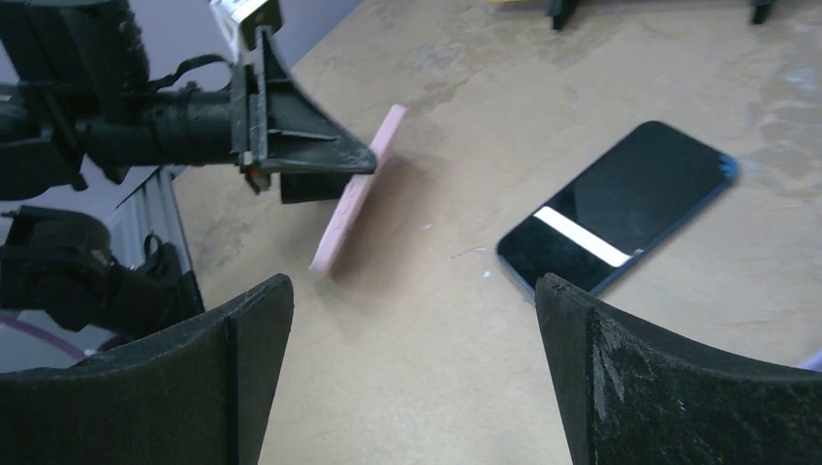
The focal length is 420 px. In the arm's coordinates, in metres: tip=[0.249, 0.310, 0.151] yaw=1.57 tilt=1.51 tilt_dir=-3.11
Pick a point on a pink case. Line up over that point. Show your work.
Pink case: pixel (358, 188)
Spot straight below the gripper: (524, 383)
Error right in the image ≈ -0.086 m
Error up in the image ≈ 0.135 m
Image right, in the arm's axes = (cos(yaw), sin(yaw)) = (cos(1.57), sin(1.57)) = (0.001, 1.000)
Image up, in the arm's axes = (-sin(yaw), cos(yaw)) = (-1.000, 0.001)
Move = error right · image right + error up · image up = -0.086 · (0.001, 1.000) + 0.135 · (-1.000, 0.001) = (-0.135, -0.086) m
New position = tip + move = (0.249, 0.310) + (-0.135, -0.086) = (0.114, 0.224) m
Length of the move = √((-0.135)² + (-0.086)²) = 0.160 m
Lined up before the move (within 0.02 m)? 0.160 ≥ 0.02, so no
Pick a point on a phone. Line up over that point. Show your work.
Phone: pixel (648, 184)
Spot straight below the gripper: (524, 383)
Error right in the image ≈ 0.100 m
Error up in the image ≈ 0.109 m
Image right, in the arm's axes = (cos(yaw), sin(yaw)) = (cos(1.57), sin(1.57)) = (0.001, 1.000)
Image up, in the arm's axes = (-sin(yaw), cos(yaw)) = (-1.000, 0.001)
Move = error right · image right + error up · image up = 0.100 · (0.001, 1.000) + 0.109 · (-1.000, 0.001) = (-0.109, 0.100) m
New position = tip + move = (0.249, 0.310) + (-0.109, 0.100) = (0.140, 0.410) m
Length of the move = √((-0.109)² + 0.100²) = 0.148 m
Lined up before the move (within 0.02 m)? 0.148 ≥ 0.02, so no
